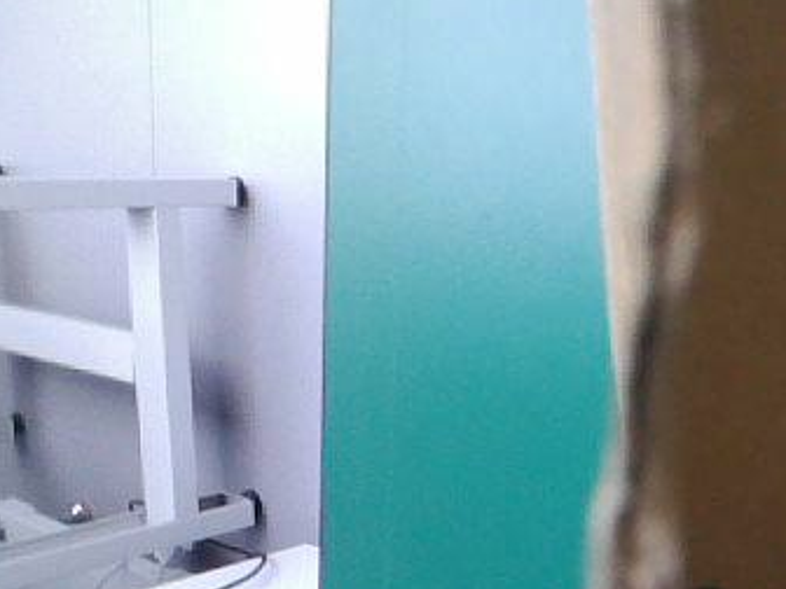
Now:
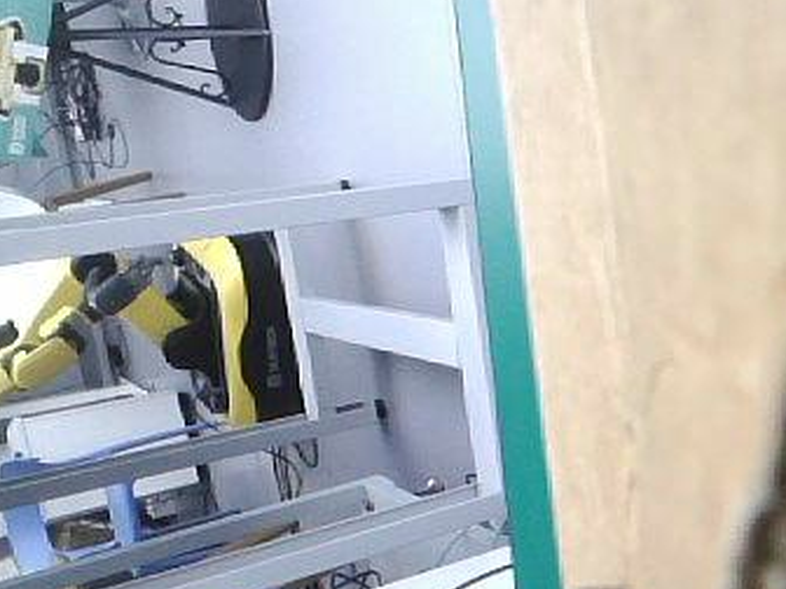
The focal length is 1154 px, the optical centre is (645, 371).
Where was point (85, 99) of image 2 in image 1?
out of view
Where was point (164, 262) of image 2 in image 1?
out of view
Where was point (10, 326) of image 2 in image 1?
out of view
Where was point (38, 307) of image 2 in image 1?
out of view
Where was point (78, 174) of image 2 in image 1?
out of view
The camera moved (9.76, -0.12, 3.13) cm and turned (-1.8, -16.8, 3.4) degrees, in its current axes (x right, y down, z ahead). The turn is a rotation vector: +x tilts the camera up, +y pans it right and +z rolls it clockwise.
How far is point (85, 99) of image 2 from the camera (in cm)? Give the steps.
Match in image 1: out of view, so can't triangulate
Estimated depth ≈ 446.8 cm
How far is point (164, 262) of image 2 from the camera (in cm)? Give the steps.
Match in image 1: out of view, so can't triangulate
Estimated depth ≈ 407.8 cm
